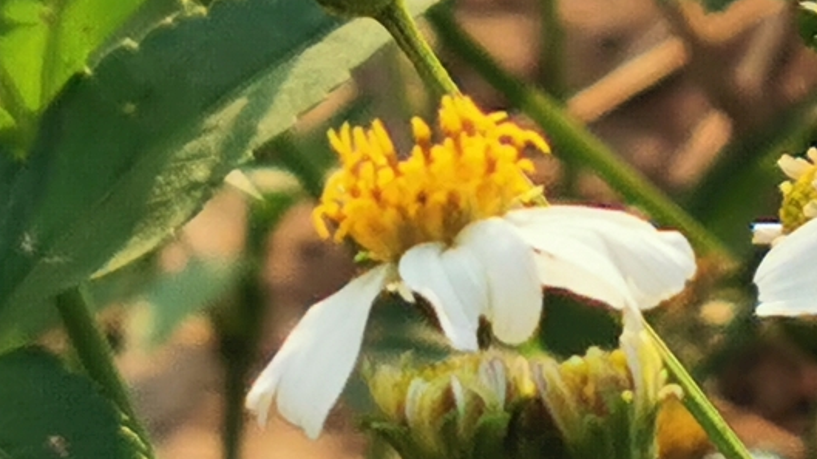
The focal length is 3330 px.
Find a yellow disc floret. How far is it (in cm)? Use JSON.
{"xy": [427, 180], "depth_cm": 17.2}
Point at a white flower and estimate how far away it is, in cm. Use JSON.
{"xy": [457, 252], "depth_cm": 16.9}
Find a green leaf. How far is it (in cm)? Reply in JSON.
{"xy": [190, 121], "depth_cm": 20.0}
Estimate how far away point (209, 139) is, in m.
0.199
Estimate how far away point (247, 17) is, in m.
0.200
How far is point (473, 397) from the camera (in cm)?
16.2
